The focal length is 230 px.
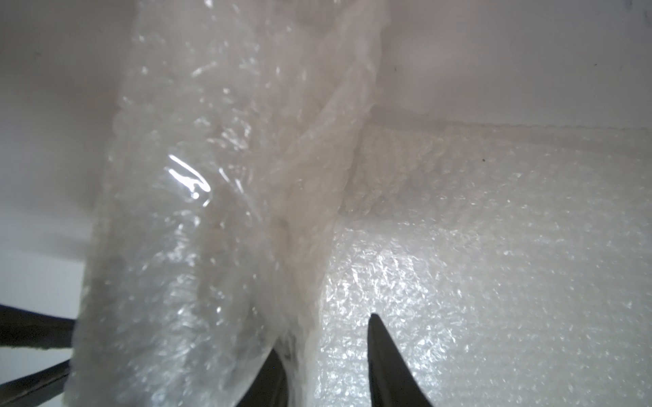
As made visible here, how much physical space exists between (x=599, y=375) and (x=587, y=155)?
15.2 centimetres

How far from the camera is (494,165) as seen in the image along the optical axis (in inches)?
5.84

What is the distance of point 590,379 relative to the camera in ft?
0.551

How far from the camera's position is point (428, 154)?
14.7 centimetres

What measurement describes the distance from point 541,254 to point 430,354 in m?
0.100

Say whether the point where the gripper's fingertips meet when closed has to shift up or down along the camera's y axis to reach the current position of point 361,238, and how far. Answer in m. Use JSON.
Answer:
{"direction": "up", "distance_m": 0.027}

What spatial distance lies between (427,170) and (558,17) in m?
0.119

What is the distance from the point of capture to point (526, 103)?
0.145 m

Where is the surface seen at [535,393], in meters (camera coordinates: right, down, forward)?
(0.151, 0.133, 0.167)

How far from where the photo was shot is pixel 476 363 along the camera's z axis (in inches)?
6.43

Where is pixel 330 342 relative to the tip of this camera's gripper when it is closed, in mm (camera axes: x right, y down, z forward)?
(0, 44, 67)

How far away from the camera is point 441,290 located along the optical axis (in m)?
0.157

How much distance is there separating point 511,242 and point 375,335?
5.07 inches

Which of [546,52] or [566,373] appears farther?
[566,373]

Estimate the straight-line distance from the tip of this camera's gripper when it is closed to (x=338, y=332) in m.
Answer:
0.076

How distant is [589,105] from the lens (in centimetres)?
14.7

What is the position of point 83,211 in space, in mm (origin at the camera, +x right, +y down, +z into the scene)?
(-154, 6, 142)

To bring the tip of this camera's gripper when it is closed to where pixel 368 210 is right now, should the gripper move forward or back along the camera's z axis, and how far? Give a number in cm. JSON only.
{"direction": "forward", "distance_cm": 5.6}

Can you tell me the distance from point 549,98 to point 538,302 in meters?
0.128

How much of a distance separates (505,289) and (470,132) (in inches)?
4.07

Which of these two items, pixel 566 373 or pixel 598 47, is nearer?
pixel 598 47

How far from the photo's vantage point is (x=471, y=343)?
6.37 inches

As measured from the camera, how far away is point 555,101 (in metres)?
0.146

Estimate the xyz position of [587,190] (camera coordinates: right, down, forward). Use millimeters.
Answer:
(172, -6, 152)
